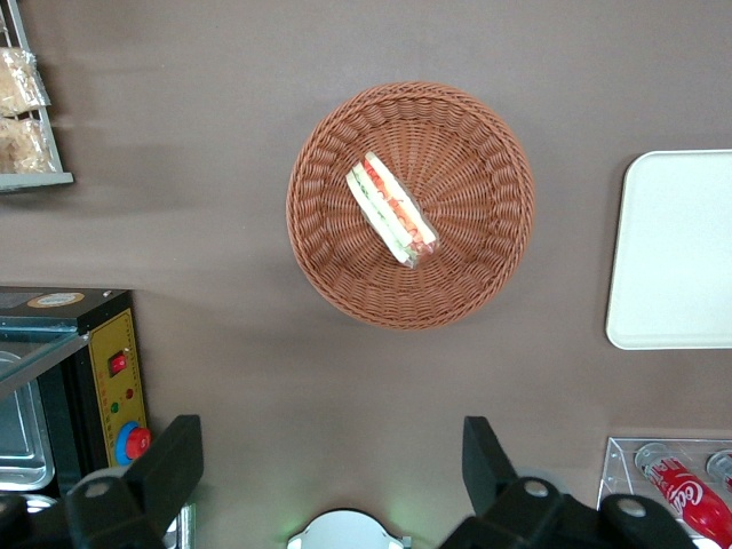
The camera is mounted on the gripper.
The point at (476,355) and the point at (307,211): which one is nearer to the camera? the point at (307,211)
Distance of the point at (243,80) from the lens? Measure in inches. Round it. about 21 inches
Is the point at (635,177) in excess of 9 inches from the lens? yes
distance from camera to the point at (540,174)? Measure in inches. Round it. about 22 inches
